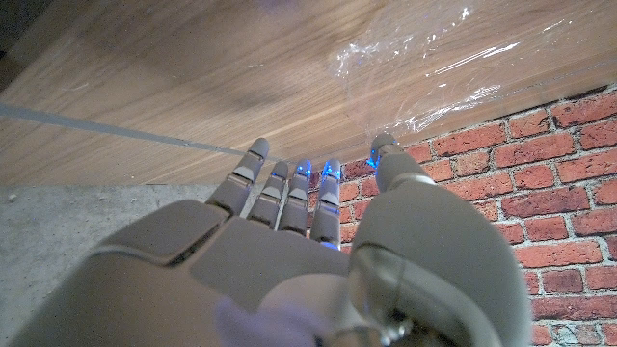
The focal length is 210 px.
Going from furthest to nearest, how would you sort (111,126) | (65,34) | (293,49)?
1. (111,126)
2. (293,49)
3. (65,34)

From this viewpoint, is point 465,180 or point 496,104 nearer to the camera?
point 496,104

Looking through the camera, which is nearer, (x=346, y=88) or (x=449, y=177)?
(x=346, y=88)

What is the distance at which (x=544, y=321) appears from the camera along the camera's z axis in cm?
60.7

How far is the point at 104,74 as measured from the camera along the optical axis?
5.54 inches

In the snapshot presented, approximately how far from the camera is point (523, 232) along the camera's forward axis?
614 millimetres

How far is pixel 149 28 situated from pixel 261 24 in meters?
0.061

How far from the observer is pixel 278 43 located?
0.151 meters

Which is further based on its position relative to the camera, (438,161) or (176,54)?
(438,161)

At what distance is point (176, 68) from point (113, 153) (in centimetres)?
18.4

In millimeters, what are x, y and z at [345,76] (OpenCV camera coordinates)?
(33, -96, 213)

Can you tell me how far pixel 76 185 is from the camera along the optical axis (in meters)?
0.335

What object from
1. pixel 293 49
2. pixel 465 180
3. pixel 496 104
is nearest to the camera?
pixel 293 49

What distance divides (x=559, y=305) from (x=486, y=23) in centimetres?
80.5

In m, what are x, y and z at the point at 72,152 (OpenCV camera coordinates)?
(-0.259, -0.028, 0.232)

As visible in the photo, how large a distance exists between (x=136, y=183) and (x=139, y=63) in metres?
0.350

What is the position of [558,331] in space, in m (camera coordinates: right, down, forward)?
(0.686, 0.386, 0.598)

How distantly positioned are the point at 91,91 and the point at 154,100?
0.037 metres

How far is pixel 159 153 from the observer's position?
0.956 ft

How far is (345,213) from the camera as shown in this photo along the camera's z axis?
78.5cm

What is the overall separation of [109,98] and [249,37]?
0.120 m

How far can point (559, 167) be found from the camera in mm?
588

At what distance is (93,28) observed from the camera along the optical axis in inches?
4.35
